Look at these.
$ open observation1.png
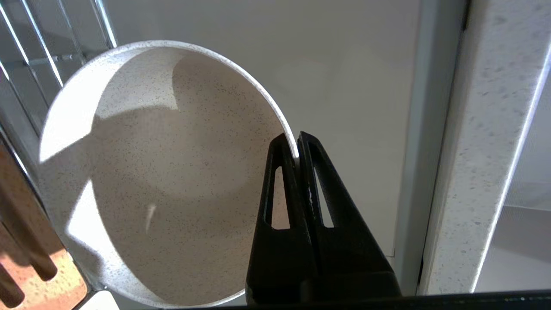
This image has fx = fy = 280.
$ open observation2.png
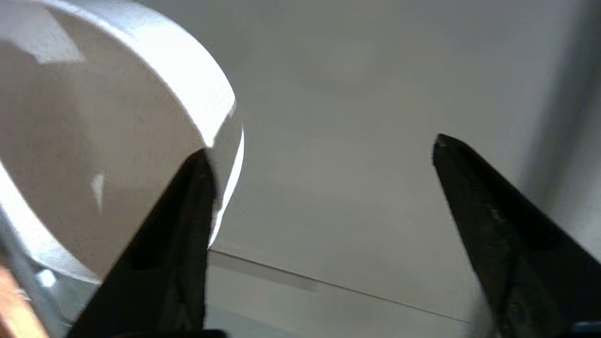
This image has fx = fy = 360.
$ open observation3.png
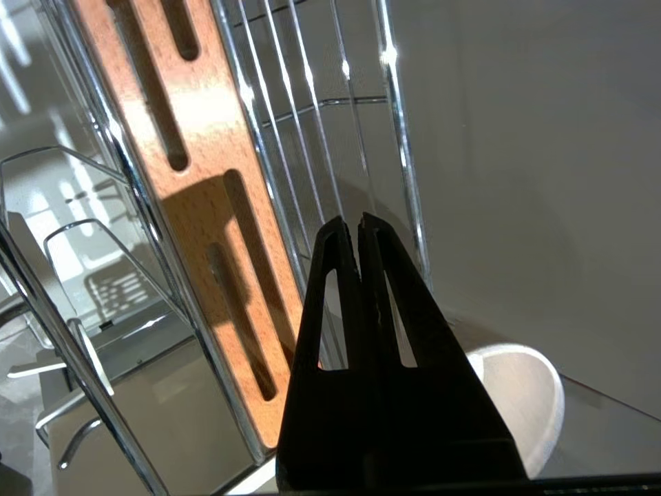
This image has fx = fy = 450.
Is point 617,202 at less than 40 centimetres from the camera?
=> Yes
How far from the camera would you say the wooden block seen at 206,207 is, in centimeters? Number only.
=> 17.3
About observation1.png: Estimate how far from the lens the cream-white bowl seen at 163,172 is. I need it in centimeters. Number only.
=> 18.4
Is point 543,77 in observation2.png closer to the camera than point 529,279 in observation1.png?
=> Yes
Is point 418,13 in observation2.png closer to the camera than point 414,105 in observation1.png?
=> Yes
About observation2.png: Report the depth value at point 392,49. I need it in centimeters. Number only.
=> 20.3
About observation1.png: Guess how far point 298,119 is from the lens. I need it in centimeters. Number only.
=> 26.1
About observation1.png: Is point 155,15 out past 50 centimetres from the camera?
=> No
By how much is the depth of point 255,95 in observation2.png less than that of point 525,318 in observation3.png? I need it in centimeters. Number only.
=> 8.3
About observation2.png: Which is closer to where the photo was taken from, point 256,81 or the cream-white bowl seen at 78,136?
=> cream-white bowl seen at 78,136
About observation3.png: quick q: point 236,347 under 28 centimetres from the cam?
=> Yes
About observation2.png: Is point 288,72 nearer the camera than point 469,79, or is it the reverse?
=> point 469,79
